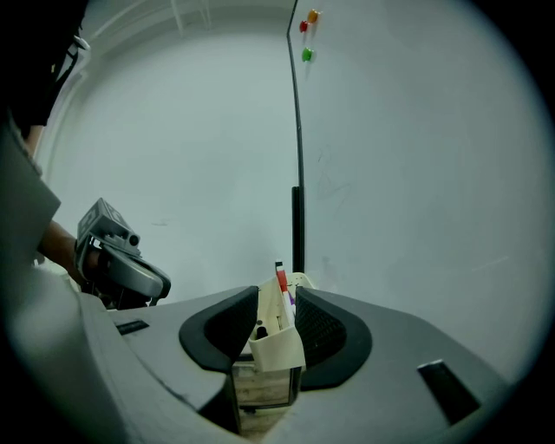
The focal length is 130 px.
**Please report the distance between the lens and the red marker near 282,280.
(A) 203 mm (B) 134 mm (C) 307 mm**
A

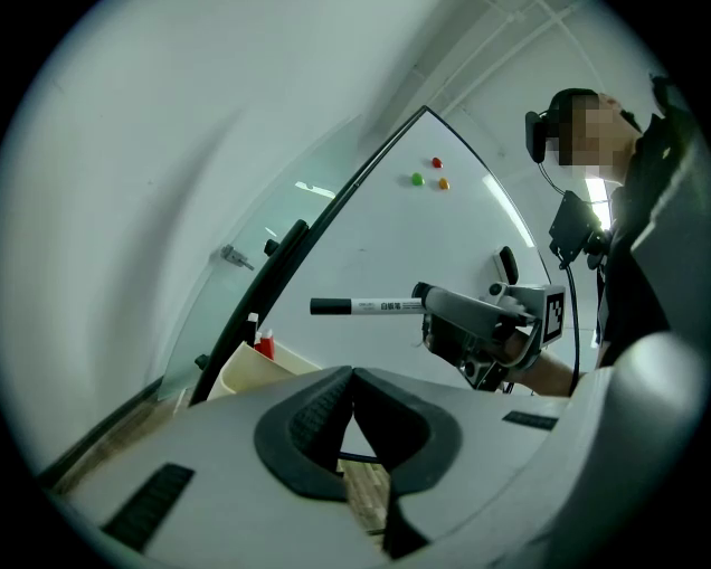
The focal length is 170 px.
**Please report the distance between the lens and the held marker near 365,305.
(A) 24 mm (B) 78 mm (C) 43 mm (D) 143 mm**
D

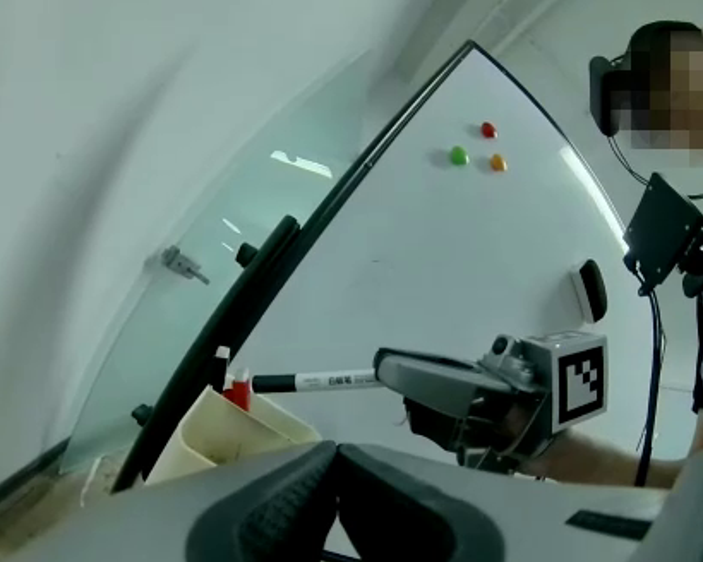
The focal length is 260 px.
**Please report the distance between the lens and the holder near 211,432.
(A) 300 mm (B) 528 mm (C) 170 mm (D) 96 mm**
C

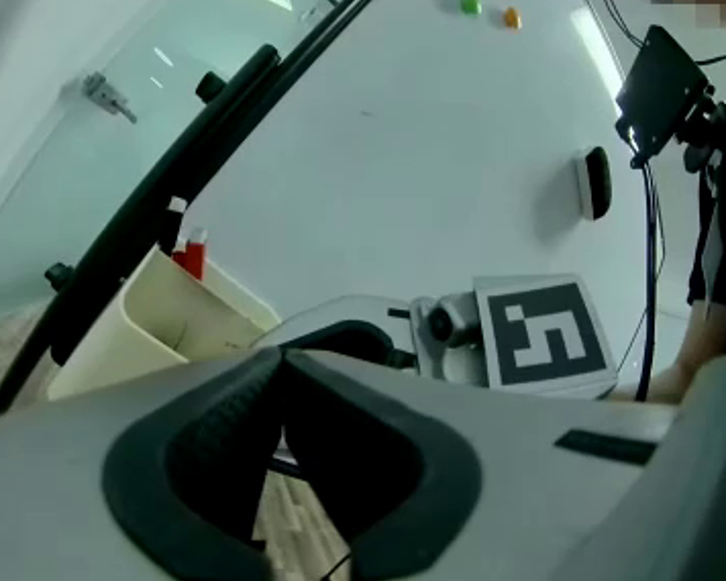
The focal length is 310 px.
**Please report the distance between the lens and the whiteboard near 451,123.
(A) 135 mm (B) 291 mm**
B

